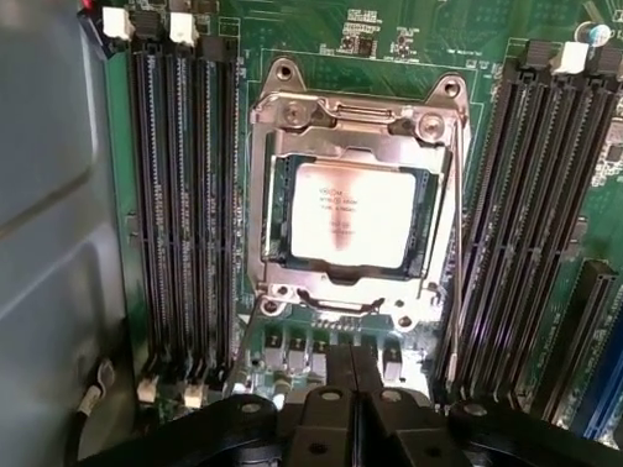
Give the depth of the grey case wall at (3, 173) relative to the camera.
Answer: The camera is 5.0 in from the grey case wall at (3, 173).
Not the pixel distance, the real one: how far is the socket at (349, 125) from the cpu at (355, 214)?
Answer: Around 1.3 in.
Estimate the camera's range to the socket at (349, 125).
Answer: Its depth is about 6.4 in.
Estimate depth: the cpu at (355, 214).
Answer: Close to 6.9 in.
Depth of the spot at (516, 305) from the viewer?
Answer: The depth is 7.6 in.
